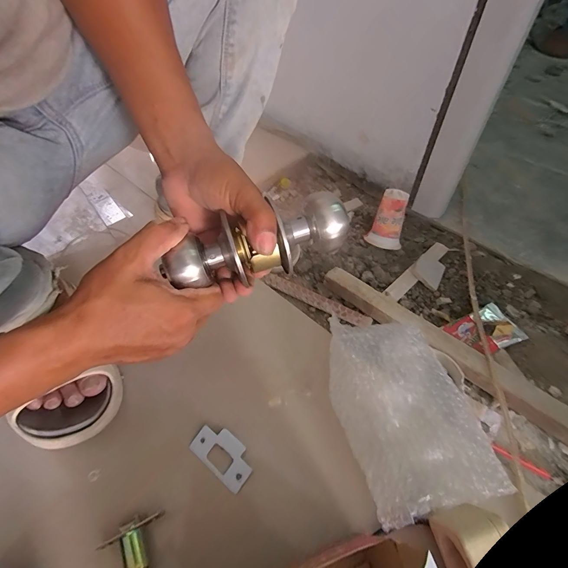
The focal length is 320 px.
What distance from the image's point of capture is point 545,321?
19.11 inches

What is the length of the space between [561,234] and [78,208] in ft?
3.082

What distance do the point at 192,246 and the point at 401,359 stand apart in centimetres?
25.7

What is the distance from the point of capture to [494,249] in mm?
588

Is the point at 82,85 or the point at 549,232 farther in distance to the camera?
the point at 549,232

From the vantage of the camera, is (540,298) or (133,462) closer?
(133,462)

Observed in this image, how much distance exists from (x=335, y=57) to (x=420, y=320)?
0.513 meters

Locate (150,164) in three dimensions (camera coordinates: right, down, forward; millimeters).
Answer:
(-297, -265, 706)

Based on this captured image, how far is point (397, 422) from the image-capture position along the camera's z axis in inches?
11.99

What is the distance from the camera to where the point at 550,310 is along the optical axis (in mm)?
506

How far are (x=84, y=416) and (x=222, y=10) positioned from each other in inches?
17.64

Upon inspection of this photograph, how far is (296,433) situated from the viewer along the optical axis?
1.179ft

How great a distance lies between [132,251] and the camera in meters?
0.233

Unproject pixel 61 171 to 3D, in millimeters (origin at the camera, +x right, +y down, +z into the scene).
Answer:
(-235, -118, 336)

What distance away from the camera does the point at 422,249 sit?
0.597m

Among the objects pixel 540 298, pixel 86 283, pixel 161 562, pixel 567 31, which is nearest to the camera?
pixel 86 283

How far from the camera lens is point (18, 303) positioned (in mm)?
304

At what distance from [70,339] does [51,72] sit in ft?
0.737

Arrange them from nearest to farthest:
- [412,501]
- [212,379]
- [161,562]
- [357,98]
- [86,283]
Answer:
[86,283] → [412,501] → [161,562] → [212,379] → [357,98]

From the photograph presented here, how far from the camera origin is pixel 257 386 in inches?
15.68

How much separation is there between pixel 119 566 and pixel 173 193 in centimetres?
33.2

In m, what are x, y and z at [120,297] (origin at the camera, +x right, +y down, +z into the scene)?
(-0.115, 0.010, 0.223)

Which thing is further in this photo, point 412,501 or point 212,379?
point 212,379
